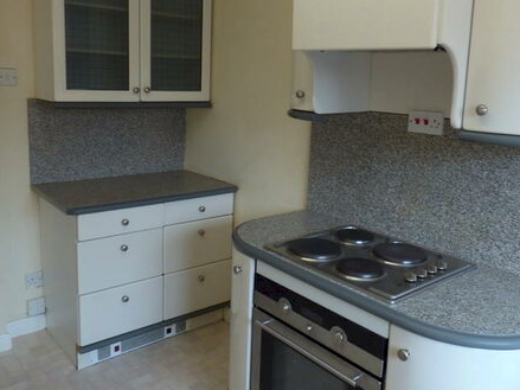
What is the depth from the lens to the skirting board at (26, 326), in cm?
278.0
